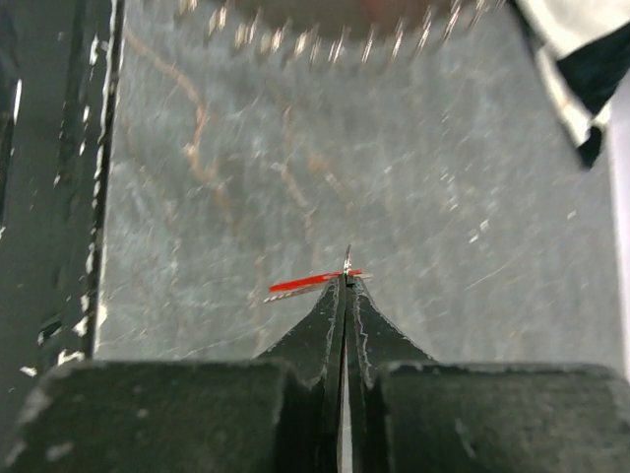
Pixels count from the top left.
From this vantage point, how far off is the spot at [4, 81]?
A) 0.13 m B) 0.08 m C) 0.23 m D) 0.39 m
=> C)
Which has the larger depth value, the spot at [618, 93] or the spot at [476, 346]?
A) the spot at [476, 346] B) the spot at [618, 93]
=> B)
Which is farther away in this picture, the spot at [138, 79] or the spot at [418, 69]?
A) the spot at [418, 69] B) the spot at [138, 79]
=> A)
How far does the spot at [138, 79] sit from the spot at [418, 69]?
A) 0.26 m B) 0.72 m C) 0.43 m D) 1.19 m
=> A)
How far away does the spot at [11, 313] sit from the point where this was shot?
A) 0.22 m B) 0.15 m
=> A)
